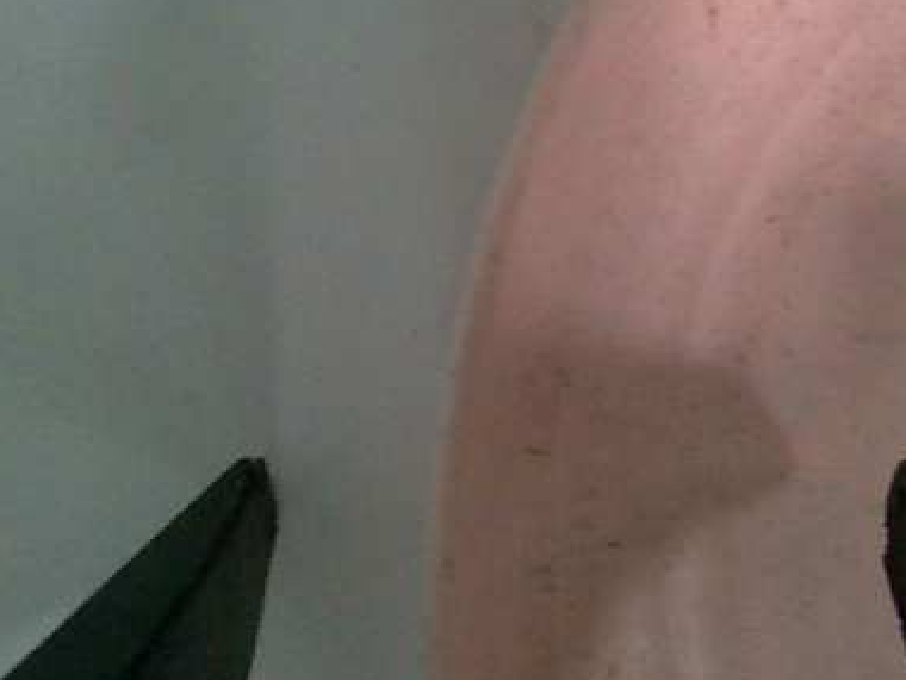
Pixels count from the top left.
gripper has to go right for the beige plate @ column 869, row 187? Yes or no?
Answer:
yes
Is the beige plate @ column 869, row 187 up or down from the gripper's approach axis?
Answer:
up
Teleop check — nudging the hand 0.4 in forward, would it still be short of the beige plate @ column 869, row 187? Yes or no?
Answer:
yes
